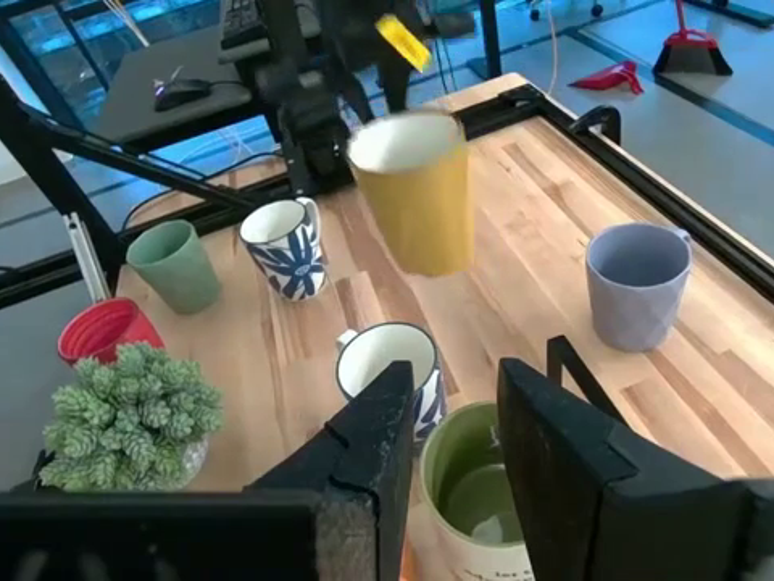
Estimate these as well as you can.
**Question:** If the blue-patterned mug at pixel x=279, y=231 were moved halfway toward the mustard-yellow mug at pixel x=405, y=150, would it then be left of the mustard-yellow mug at pixel x=405, y=150 in the camera's view?
**Answer:** Yes.

**Question:** If the blue-patterned mug at pixel x=279, y=231 and the mustard-yellow mug at pixel x=405, y=150 traded places, would the mustard-yellow mug at pixel x=405, y=150 then be on the right or left of the blue-patterned mug at pixel x=279, y=231 in the photo?
**Answer:** Left.

